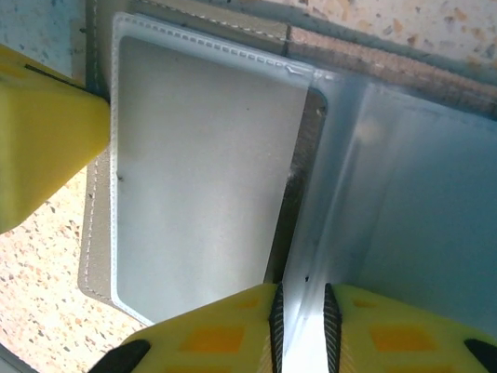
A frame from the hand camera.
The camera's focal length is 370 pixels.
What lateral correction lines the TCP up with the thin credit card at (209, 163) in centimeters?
2.4 to the left
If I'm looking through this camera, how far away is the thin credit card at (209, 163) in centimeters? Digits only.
9.1
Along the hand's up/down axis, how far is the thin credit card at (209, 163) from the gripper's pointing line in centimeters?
3.3 up
